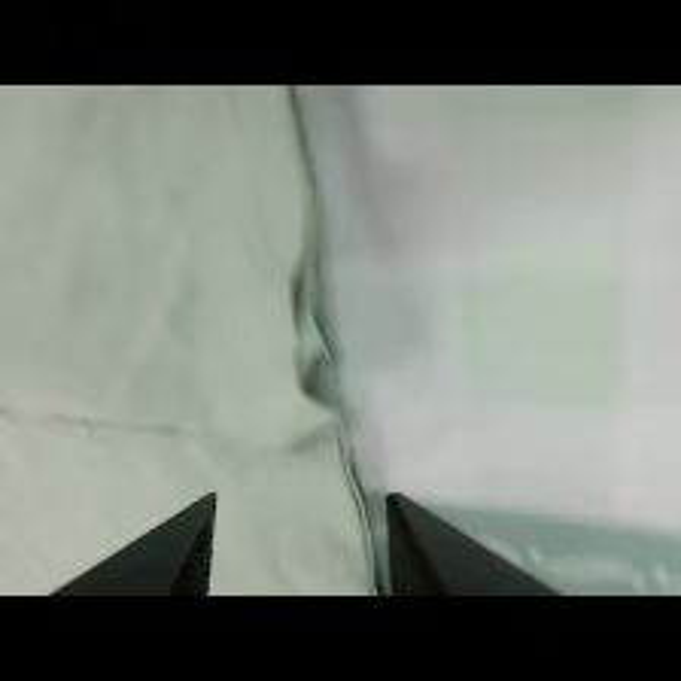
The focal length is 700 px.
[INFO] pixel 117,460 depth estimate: 317 mm.
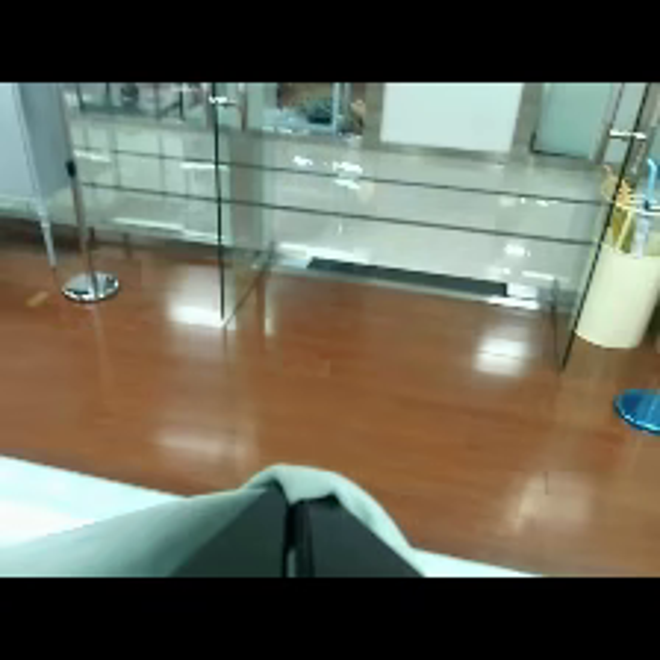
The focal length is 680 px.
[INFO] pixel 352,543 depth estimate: 147 mm.
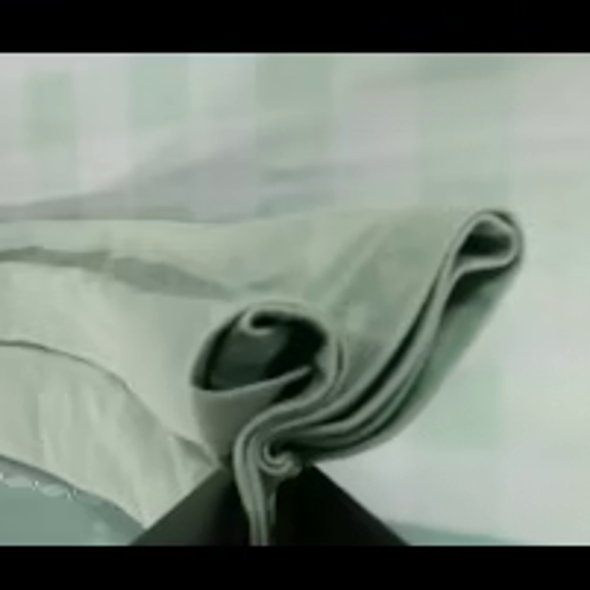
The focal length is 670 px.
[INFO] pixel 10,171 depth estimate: 421 mm.
